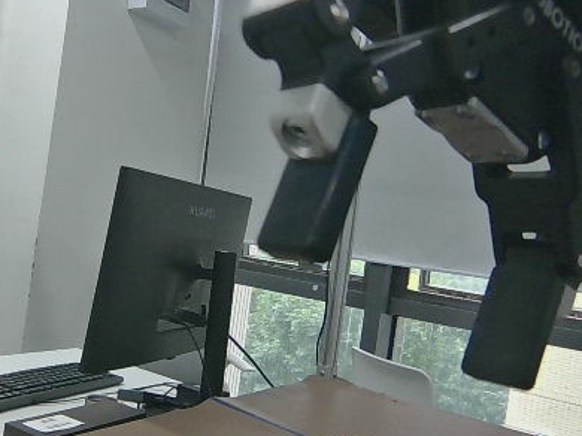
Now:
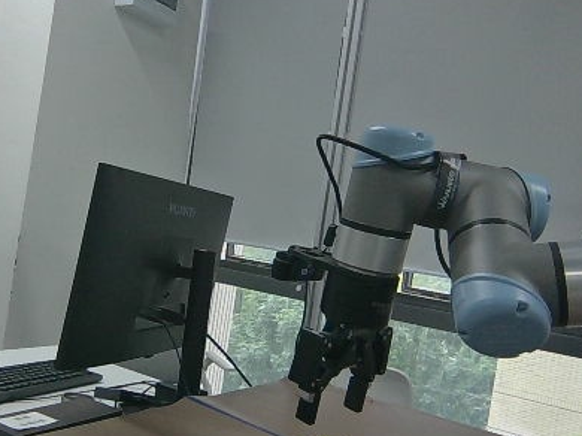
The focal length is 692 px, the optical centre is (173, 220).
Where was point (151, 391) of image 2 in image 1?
[173, 393]
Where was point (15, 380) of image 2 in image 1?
[38, 383]
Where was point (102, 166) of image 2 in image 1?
[124, 169]
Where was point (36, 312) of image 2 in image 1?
[54, 315]
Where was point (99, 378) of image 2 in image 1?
[120, 380]
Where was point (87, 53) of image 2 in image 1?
[101, 56]
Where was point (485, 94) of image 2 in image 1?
hidden
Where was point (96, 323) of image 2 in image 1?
[119, 325]
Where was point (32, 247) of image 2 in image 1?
[49, 250]
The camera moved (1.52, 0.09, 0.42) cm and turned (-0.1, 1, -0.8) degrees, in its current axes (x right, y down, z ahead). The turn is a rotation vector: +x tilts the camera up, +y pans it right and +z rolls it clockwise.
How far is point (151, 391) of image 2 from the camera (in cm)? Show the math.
In image 1: (173, 393)
Lens distortion: small
With the camera's turn undone = (173, 393) rotated by (0.1, -1, 0.8) degrees = (159, 392)
Disparity in x = 159 - 151 = 8 px, too small to triangulate
Depth by eye: about 140.1 cm
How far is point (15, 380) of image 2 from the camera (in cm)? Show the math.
In image 1: (38, 383)
Lens distortion: small
With the camera's turn undone = (38, 383) rotated by (0.1, -1, 0.8) degrees = (23, 380)
Disparity in x = 23 - 15 = 8 px, too small to triangulate
Depth by eye: about 135.1 cm
